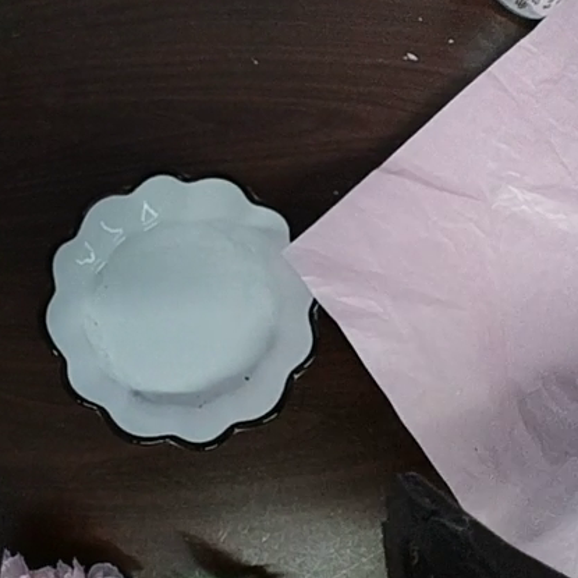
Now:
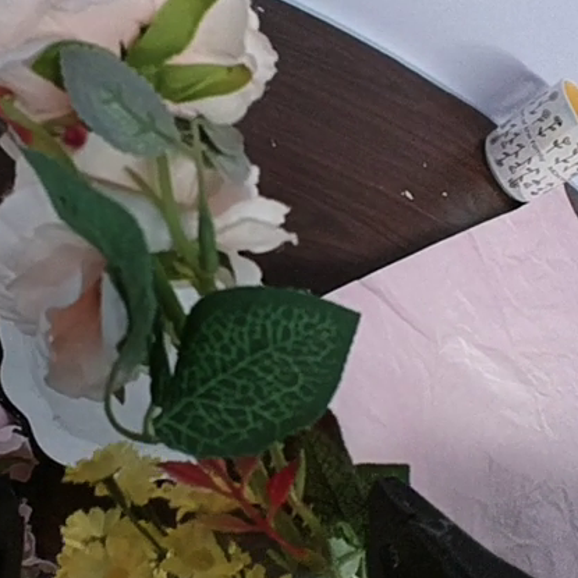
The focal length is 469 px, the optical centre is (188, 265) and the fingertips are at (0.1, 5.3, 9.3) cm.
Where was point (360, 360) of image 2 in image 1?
[401, 247]
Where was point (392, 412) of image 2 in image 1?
[452, 287]
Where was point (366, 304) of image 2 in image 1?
[393, 189]
